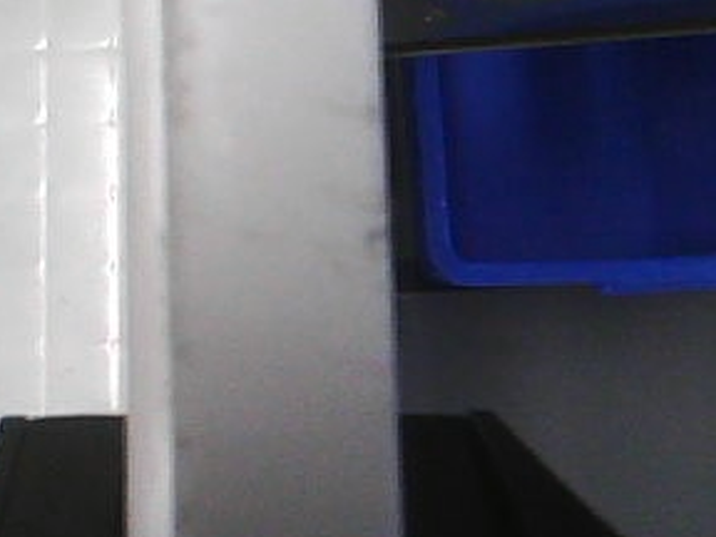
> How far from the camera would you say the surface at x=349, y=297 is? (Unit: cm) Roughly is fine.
about 7 cm
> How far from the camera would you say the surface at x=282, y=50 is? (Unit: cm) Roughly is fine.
about 8 cm
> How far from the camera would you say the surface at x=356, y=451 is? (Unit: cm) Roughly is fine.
about 7 cm
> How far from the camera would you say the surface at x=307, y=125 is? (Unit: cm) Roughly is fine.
about 7 cm
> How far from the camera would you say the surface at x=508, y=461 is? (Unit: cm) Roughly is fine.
about 11 cm
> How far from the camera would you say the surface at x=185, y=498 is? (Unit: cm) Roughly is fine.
about 7 cm
